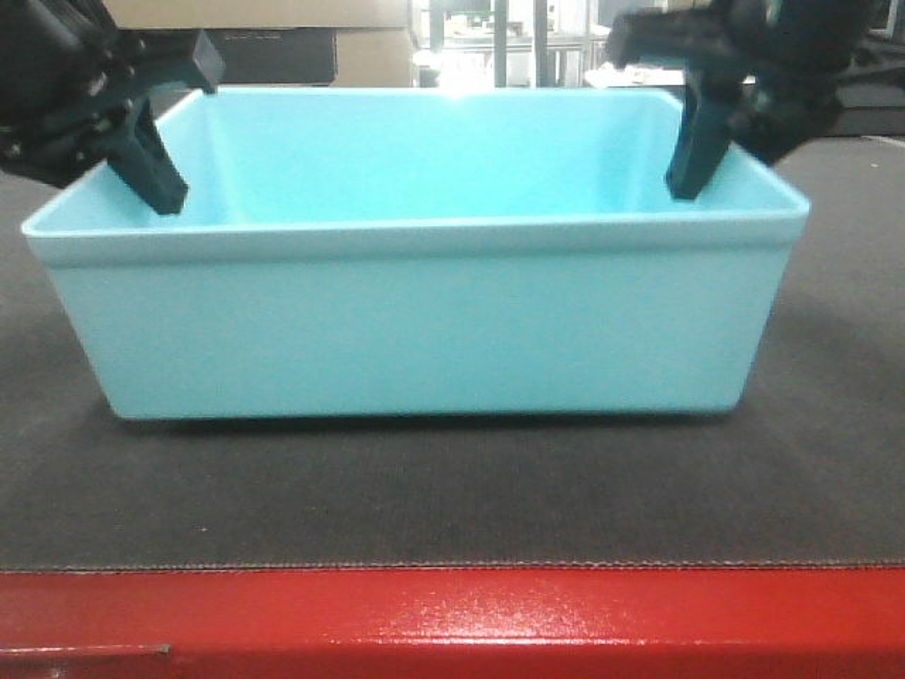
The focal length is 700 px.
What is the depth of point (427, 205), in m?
0.514
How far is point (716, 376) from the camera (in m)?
0.317
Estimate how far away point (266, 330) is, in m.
0.303
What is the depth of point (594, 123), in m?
0.489
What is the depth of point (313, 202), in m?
0.511
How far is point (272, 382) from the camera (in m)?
0.318
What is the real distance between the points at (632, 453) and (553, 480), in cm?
4.4
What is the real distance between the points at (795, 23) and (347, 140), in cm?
29.4
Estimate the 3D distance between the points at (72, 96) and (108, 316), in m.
0.096
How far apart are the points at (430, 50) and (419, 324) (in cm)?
164.2
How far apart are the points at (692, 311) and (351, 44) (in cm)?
91.4
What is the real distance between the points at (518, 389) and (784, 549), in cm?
12.5
